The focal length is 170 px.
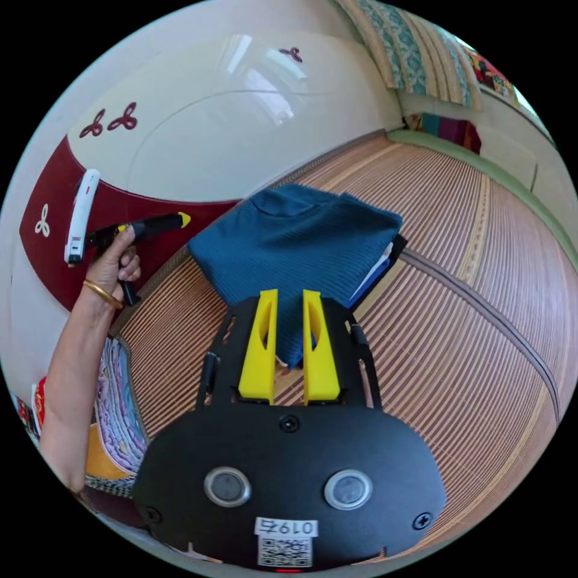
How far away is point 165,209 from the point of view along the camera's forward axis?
27.2cm
